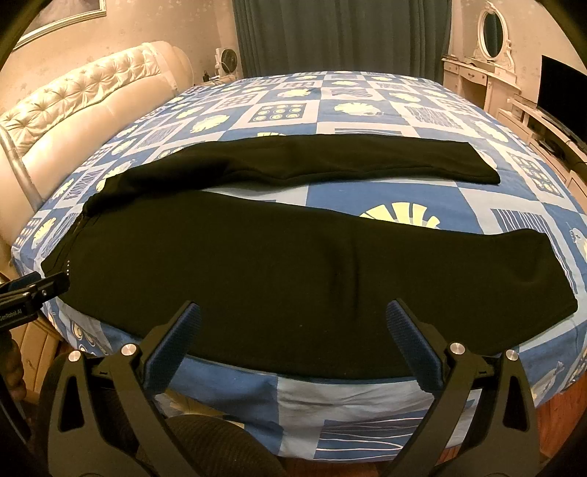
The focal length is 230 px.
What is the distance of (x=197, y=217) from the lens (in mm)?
268

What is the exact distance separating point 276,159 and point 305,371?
282mm

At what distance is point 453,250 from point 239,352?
22.6 centimetres

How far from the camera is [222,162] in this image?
0.30m

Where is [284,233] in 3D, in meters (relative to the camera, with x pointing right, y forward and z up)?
(-0.010, 0.234, 0.003)

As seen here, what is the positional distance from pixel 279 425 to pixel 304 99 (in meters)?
0.80

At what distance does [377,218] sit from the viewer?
24.3cm

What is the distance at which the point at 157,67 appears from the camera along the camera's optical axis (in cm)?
106.4

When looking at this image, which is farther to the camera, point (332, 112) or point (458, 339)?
point (332, 112)

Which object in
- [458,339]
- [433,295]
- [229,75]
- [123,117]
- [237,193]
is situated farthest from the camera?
[229,75]

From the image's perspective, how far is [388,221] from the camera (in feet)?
0.78

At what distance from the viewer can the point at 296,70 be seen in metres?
2.29

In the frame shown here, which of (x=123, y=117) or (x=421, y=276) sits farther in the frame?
(x=123, y=117)

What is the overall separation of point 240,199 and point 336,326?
7.70 inches

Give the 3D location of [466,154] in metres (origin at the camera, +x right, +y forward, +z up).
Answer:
(0.327, 0.314, 0.156)

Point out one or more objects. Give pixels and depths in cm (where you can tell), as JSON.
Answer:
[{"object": "dark TV screen", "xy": [561, 91]}, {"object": "blue patterned sheet", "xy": [367, 393], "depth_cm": 12.9}]

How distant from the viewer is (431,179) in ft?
0.93

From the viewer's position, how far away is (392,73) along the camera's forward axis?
209.8 centimetres
